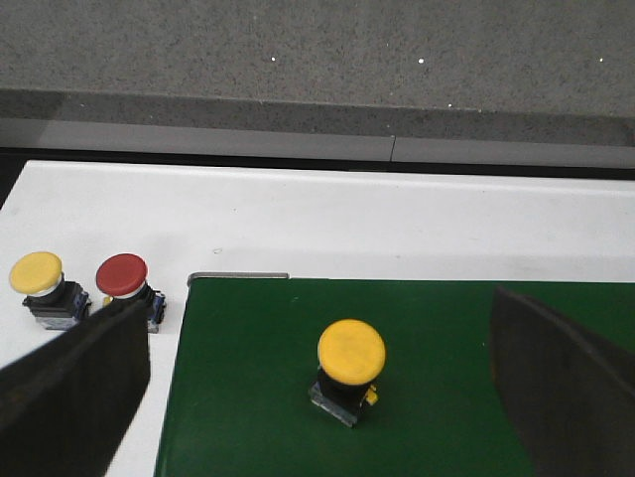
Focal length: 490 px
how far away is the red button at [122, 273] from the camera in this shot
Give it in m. ~0.385 m
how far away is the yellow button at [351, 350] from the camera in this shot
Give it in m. ~0.282 m
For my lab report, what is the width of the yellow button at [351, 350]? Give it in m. ~0.038 m
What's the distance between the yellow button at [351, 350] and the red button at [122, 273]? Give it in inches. ~8.0 in
